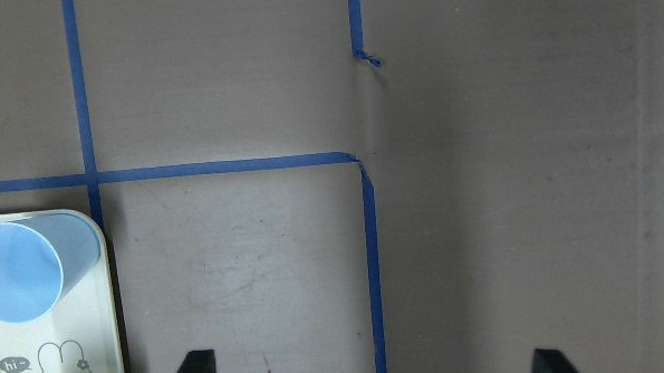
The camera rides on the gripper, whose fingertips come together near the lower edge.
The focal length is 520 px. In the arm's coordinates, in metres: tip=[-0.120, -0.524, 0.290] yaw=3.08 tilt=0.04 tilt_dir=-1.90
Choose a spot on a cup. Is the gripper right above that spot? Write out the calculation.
Cup: pixel (35, 258)
Spot straight below the gripper: (352, 213)
Offset right in the picture ≈ -0.277 m
Offset up in the picture ≈ -0.032 m
Picture right, in the arm's axes = (cos(yaw), sin(yaw)) = (cos(3.08), sin(3.08)) = (-0.998, 0.062)
Picture up, in the arm's axes = (-sin(yaw), cos(yaw)) = (-0.062, -0.998)
Move = offset right × picture right + offset up × picture up = -0.277 × (-0.998, 0.062) + (-0.032) × (-0.062, -0.998) = (0.278, 0.015) m
New position = tip + move = (-0.120, -0.524) + (0.278, 0.015) = (0.158, -0.509) m
Length of the move = √(0.278² + 0.015²) = 0.278 m
Lined up (within 0.02 m)? 0.278 ≥ 0.02, so no
